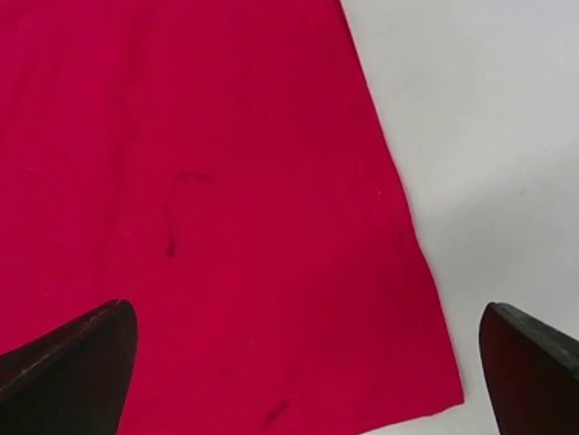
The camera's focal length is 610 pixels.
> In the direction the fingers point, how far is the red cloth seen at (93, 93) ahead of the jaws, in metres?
About 0.207 metres.
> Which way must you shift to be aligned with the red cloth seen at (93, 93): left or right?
Left, I think.
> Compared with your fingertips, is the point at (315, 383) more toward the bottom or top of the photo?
The point at (315, 383) is closer to the bottom edge than the fingertips.
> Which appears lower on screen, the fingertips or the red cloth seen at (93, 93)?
The fingertips are lower in the frame.
